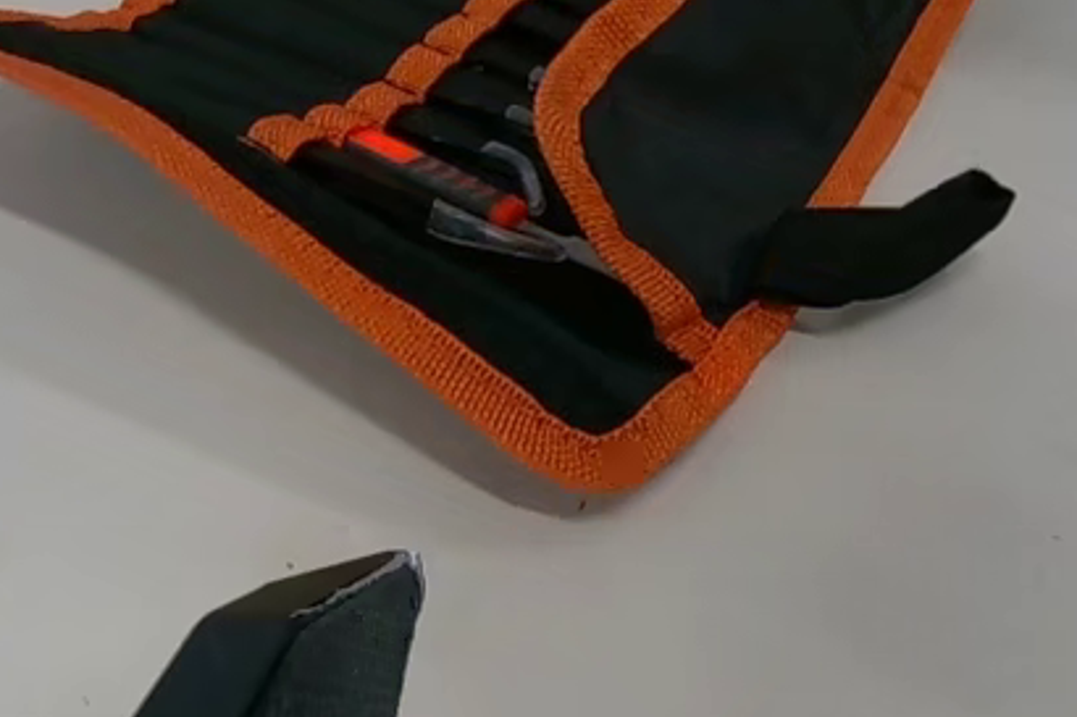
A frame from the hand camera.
[request] how wide the black strap is?
[reply] 1.6 cm.
[request] What distance separates the black strap from the camera?
[reply] 18.6 cm.
